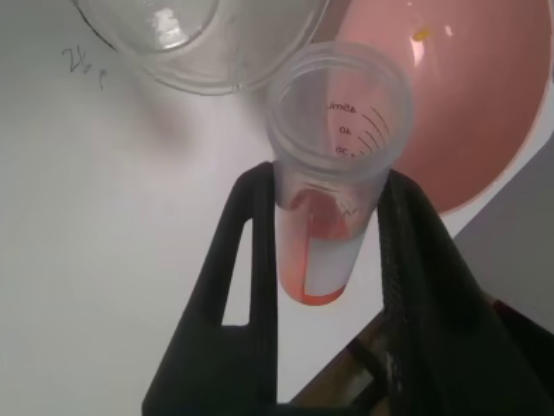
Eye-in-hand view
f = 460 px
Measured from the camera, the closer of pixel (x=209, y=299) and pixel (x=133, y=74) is pixel (x=209, y=299).
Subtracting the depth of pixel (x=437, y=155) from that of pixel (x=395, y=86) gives -19.2 cm.
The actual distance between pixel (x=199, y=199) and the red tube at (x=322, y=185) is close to 18.0 cm.
